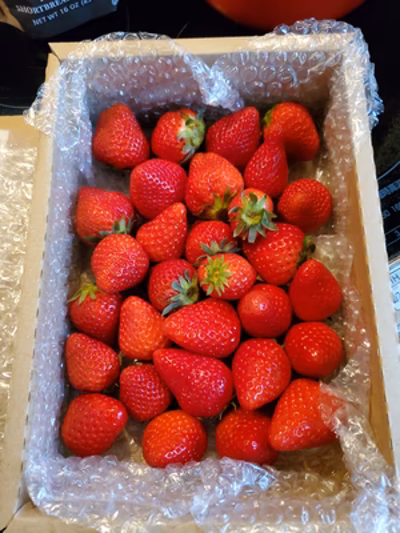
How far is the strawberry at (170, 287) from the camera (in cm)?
25.3
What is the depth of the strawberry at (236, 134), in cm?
28.2
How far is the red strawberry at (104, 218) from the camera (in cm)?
26.8
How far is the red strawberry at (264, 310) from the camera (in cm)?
29.6
